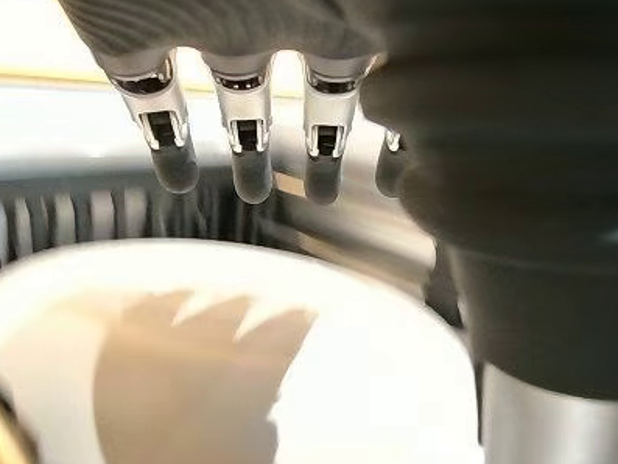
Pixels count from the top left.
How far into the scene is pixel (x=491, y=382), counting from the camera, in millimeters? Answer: Approximately 67 millimeters.
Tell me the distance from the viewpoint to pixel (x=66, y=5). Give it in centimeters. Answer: Approximately 8.2 centimeters.
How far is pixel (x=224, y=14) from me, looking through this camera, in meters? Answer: Approximately 0.078 meters.
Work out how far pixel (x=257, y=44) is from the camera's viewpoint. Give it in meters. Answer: Approximately 0.086 meters.
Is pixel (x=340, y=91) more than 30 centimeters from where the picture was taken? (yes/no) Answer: No.
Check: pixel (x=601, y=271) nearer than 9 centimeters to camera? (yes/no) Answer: Yes.
